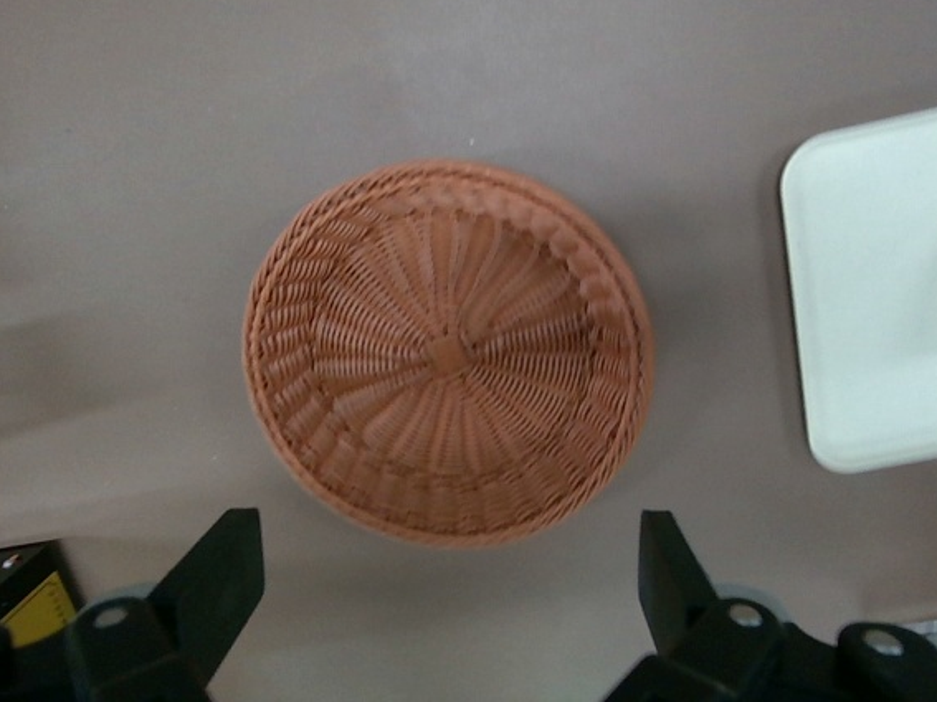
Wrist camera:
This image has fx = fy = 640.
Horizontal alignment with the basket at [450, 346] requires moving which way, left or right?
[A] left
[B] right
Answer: A
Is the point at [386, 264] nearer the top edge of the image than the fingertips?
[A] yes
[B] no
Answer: A
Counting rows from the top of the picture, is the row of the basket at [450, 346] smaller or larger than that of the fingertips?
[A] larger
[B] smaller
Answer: B
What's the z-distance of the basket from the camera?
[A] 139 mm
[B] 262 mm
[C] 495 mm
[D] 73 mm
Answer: C
